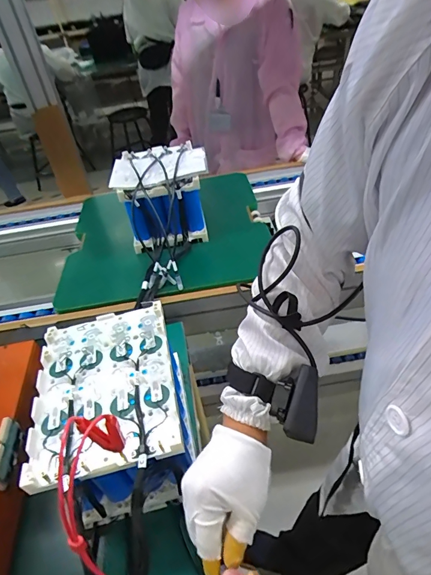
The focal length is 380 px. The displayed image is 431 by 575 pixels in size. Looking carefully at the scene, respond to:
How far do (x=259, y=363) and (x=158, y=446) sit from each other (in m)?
0.150

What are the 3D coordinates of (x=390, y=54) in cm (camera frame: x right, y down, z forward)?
(9.6, -12.8, 20.7)

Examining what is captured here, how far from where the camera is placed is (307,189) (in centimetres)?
35.2

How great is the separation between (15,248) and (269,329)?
100.7 centimetres

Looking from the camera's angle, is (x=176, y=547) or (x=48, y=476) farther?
(x=176, y=547)

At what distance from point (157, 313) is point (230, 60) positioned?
1054mm

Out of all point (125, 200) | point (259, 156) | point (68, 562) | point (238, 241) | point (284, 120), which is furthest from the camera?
point (259, 156)

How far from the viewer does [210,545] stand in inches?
12.99

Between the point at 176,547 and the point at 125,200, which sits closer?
the point at 176,547

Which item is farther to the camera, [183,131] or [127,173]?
[183,131]

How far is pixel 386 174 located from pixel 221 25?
4.163 feet

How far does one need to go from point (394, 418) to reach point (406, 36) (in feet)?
0.747

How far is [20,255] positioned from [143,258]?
1.442 feet

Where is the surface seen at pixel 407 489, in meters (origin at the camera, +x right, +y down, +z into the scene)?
(0.129, 0.136, 0.253)

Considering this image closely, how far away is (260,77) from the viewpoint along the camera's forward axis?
118.8cm

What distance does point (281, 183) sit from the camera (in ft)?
3.820

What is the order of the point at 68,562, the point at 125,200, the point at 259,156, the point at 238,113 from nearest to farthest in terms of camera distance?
the point at 68,562, the point at 125,200, the point at 238,113, the point at 259,156

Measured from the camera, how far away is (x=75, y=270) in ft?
2.993

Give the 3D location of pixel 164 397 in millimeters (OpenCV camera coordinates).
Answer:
(-64, 136, 467)

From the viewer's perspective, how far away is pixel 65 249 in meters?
1.200

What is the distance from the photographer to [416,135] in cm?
21.4

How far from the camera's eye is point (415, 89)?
0.682 ft

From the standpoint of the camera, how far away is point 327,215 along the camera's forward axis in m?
0.337
